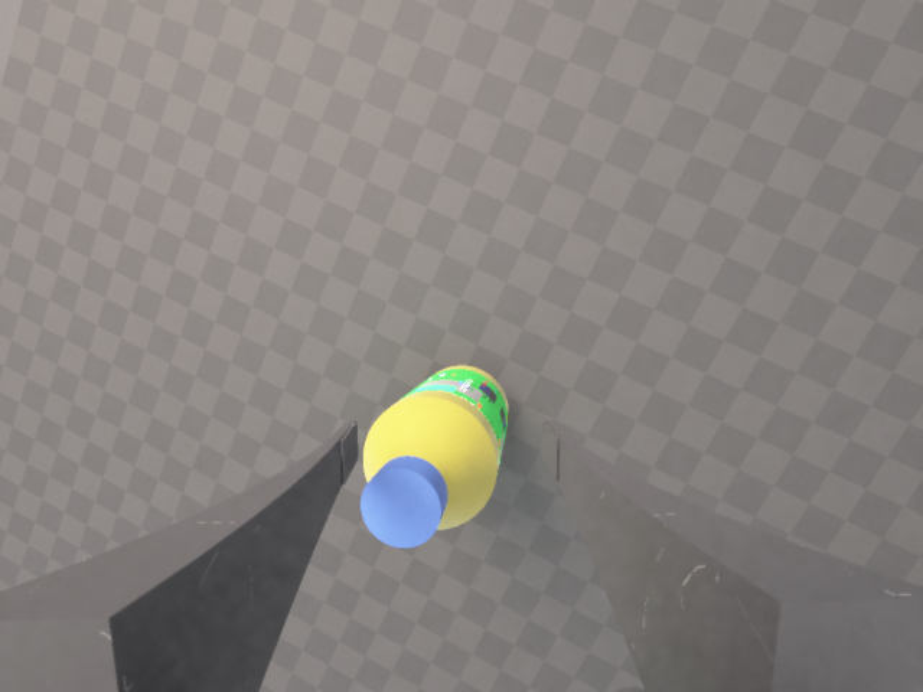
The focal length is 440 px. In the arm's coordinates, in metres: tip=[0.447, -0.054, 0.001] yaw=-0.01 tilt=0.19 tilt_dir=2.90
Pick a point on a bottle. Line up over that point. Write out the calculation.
Bottle: pixel (434, 456)
Spot straight below the gripper: (464, 414)
Gap right in the picture ≈ -0.009 m
Gap up in the picture ≈ -0.012 m
Picture right, in the arm's axes = (cos(yaw), sin(yaw)) = (cos(-0.01), sin(-0.01)) = (1.000, -0.010)
Picture up, in the arm's axes = (-sin(yaw), cos(yaw)) = (0.010, 1.000)
Move = gap right × picture right + gap up × picture up = -0.009 × (1.000, -0.010) + (-0.012) × (0.010, 1.000) = (-0.009, -0.012) m
Target = tip + move = (0.447, -0.054) + (-0.009, -0.012) = (0.438, -0.066) m
Distance to move = √((-0.009)² + (-0.012)²) = 0.015 m
Lined up to begin with (within 0.02 m)? 0.015 < 0.02, so yes
